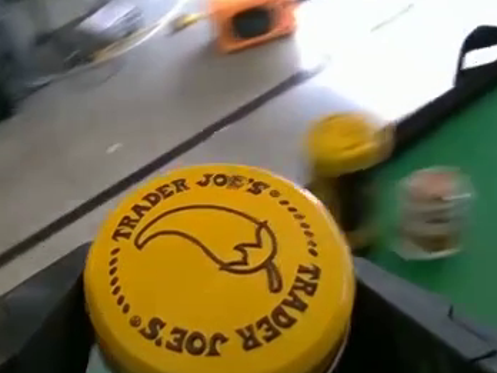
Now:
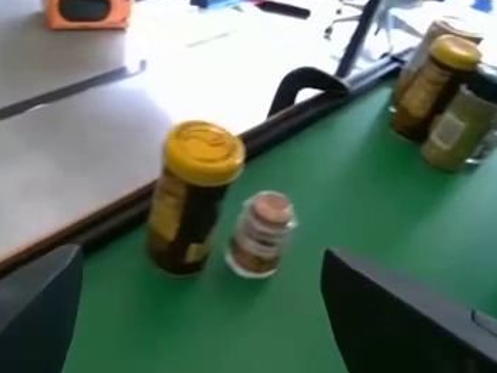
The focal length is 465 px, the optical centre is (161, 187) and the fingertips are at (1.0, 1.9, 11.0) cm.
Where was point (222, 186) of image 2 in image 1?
[358, 172]
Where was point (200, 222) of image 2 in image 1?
[349, 211]
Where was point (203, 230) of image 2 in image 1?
[353, 219]
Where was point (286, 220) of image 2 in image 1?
[446, 194]
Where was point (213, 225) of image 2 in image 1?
[367, 212]
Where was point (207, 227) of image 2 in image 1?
[357, 216]
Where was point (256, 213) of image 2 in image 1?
[412, 193]
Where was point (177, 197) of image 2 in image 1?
[331, 191]
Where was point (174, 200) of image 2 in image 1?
[330, 194]
